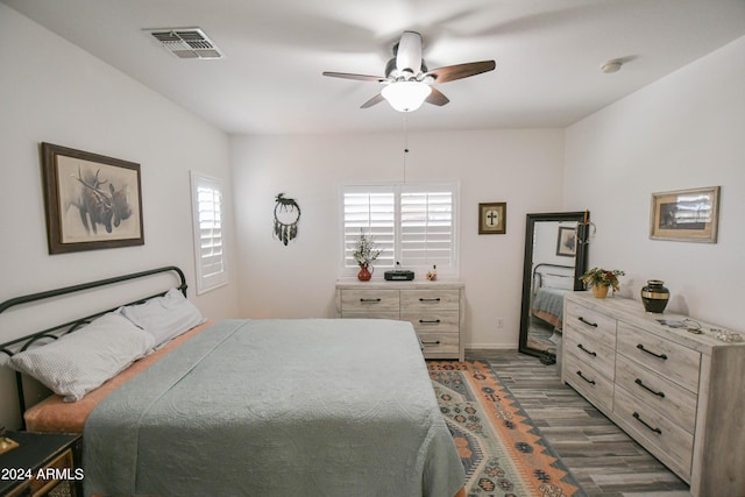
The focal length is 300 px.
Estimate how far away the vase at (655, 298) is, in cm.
226.2
